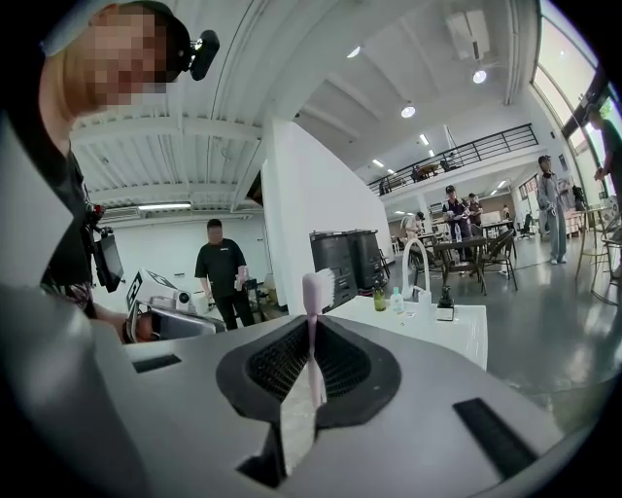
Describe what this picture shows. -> A gripper holds a pale pink toothbrush upright in a large white room, with a white counter and several people in the background.
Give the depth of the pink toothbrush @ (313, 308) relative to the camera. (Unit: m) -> 0.10m
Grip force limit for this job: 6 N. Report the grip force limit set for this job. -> 6 N
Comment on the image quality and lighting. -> The view is brightly lit with strong fisheye distortion and dark corners, and some faces are pixelated.
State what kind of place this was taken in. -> It is a spacious indoor hall with white walls, a high ceiling, a railed upper level and tables and chairs.
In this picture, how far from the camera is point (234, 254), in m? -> 1.89m
